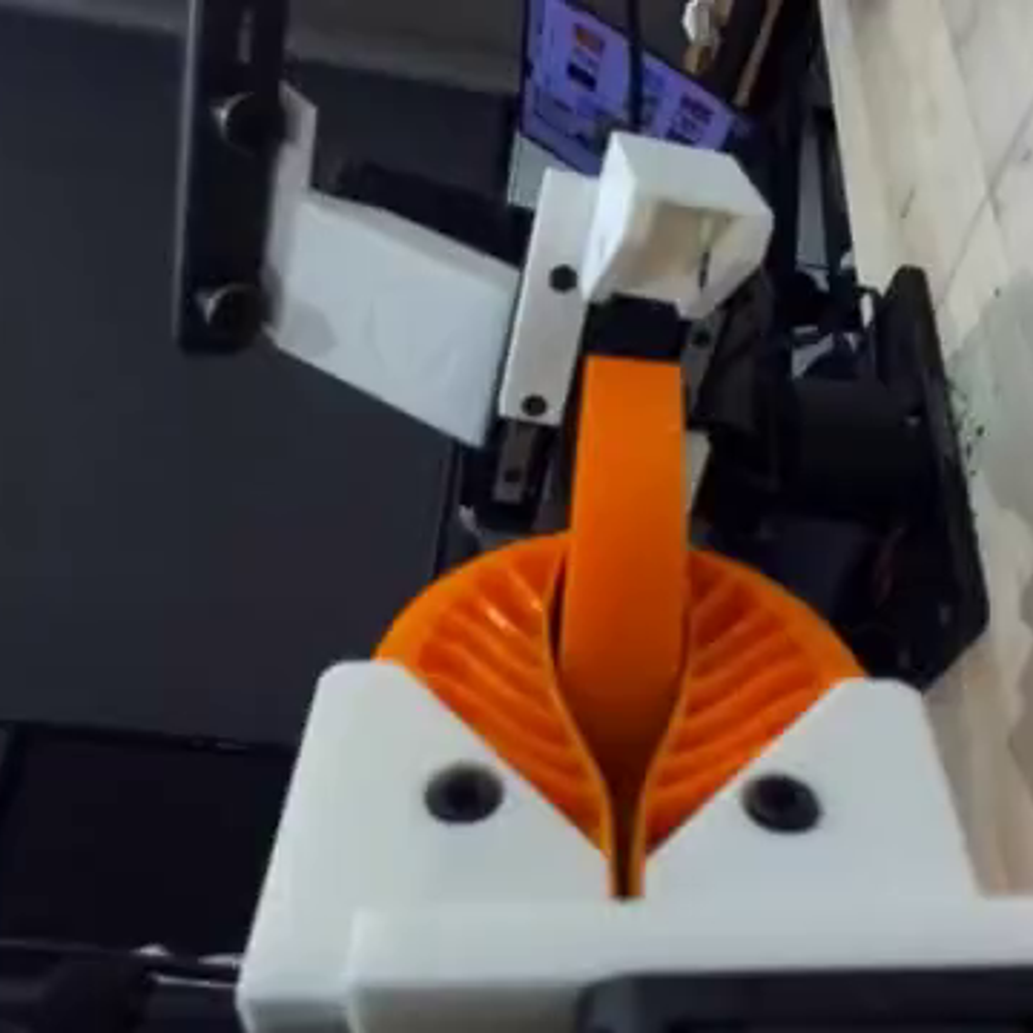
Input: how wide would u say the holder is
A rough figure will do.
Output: About 45 millimetres
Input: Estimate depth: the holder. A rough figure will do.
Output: About 253 millimetres
